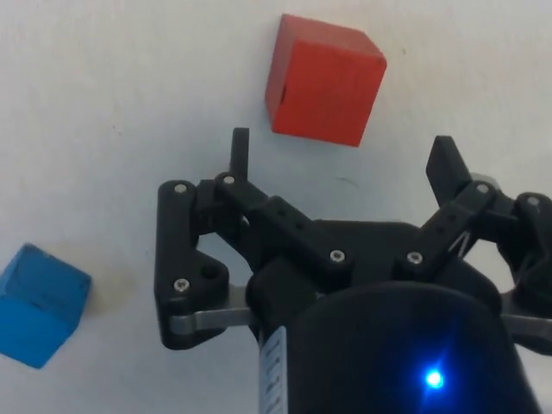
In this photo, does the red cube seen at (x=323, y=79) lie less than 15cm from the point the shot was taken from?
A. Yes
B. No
B

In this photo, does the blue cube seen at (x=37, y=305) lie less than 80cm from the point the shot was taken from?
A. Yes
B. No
A

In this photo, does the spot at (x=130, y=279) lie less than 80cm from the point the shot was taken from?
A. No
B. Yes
B

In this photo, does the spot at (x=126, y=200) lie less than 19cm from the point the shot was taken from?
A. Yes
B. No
B

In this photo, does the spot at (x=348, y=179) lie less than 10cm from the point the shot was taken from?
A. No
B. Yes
A

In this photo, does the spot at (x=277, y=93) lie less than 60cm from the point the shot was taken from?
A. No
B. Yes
B

